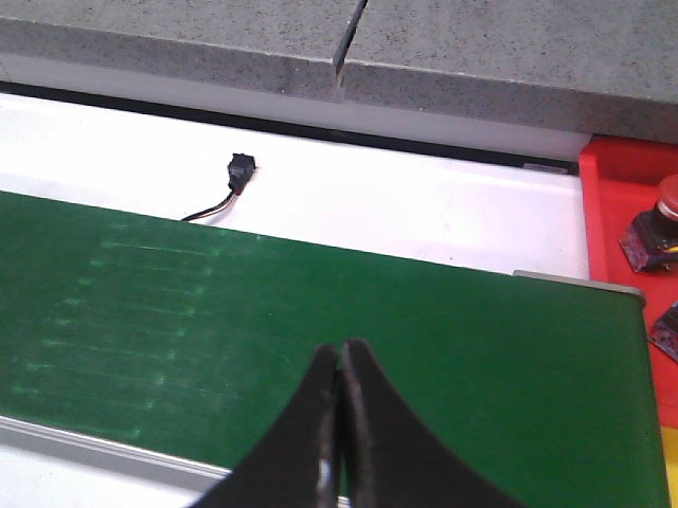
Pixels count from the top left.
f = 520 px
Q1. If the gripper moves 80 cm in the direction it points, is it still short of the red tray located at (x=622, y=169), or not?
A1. No.

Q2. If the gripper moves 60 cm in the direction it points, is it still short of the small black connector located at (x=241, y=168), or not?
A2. No.

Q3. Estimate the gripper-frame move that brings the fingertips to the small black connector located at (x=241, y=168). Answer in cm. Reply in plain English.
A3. In the end effector's own frame, reaching the small black connector located at (x=241, y=168) takes a move of 9.1 cm left, 3.2 cm down and 36.5 cm forward.

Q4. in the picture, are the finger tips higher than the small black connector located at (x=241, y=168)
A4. No.

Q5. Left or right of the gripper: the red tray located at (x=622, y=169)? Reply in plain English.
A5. Relative to the gripper, the red tray located at (x=622, y=169) is on the right.

